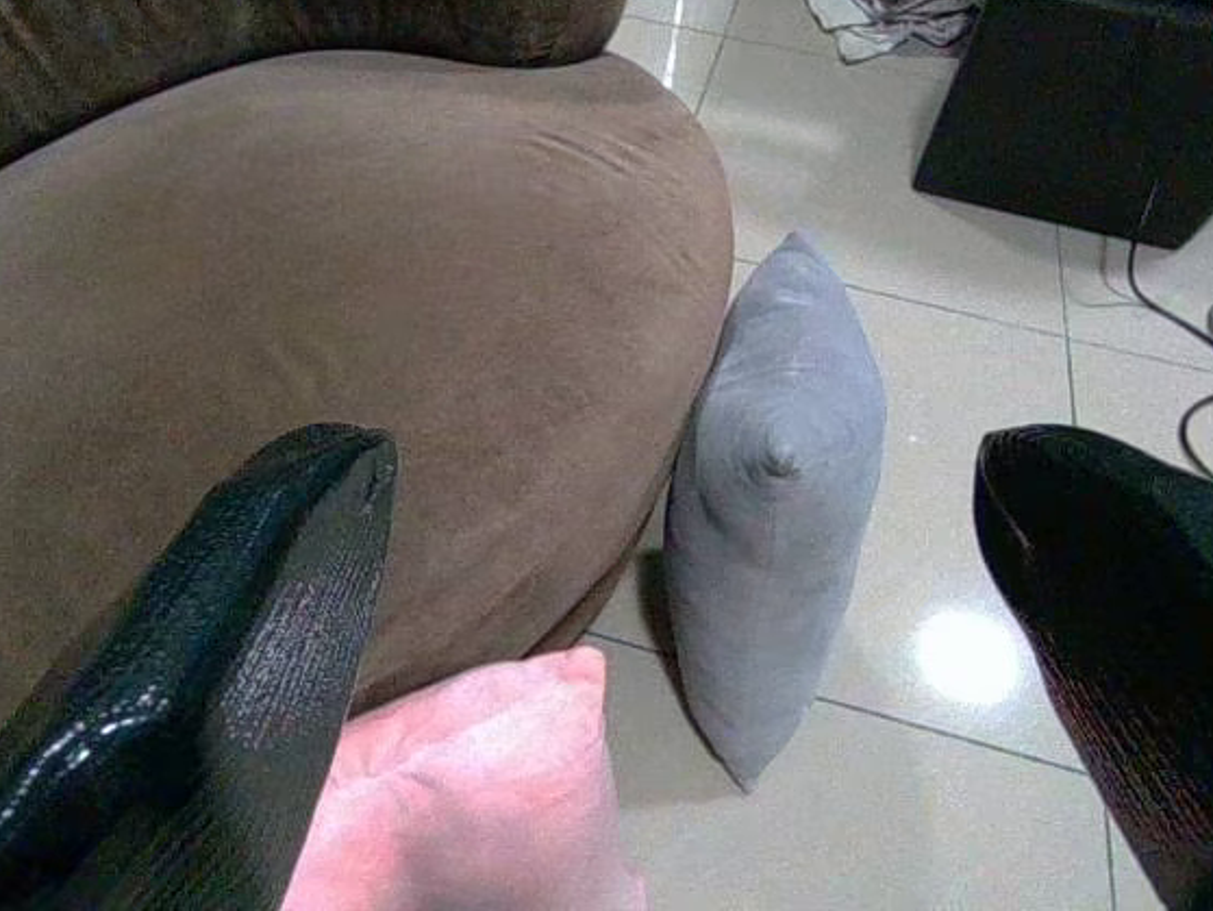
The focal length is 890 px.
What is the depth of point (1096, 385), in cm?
105.3
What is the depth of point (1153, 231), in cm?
120.6
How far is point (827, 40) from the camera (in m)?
1.494
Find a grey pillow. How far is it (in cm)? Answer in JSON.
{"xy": [783, 488], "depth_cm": 53.1}
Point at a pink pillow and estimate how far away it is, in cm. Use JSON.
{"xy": [479, 792], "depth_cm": 43.9}
